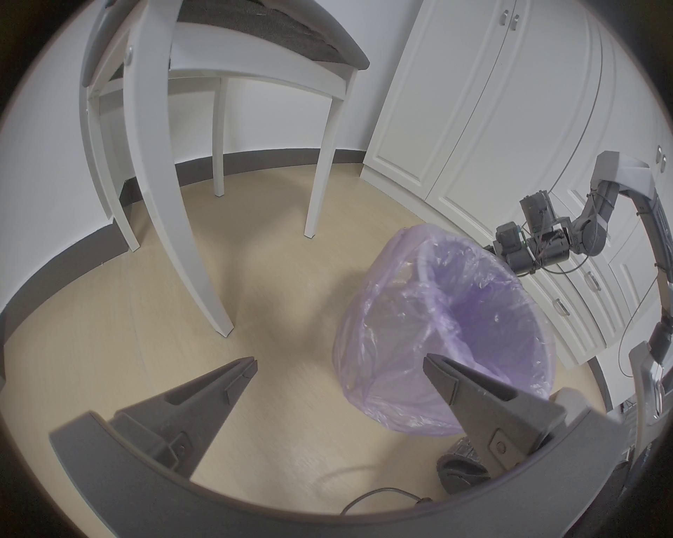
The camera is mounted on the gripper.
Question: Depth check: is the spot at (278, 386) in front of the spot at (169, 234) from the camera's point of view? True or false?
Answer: false

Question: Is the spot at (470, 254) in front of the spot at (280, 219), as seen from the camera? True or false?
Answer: true

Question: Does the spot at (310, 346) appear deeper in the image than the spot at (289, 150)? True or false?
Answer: false

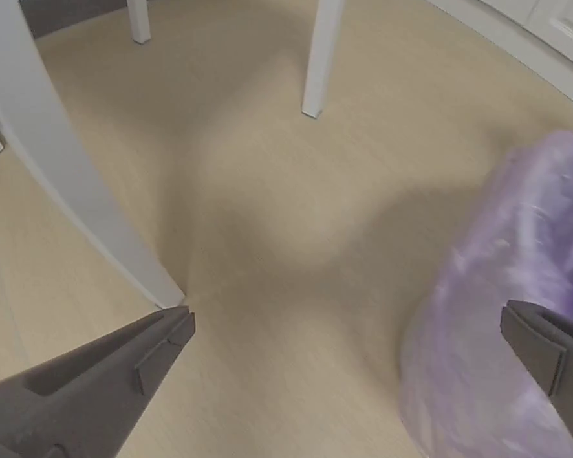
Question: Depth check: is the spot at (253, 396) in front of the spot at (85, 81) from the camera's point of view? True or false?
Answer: true

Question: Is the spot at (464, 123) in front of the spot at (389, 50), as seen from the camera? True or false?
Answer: true

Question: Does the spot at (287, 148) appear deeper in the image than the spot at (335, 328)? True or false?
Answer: true

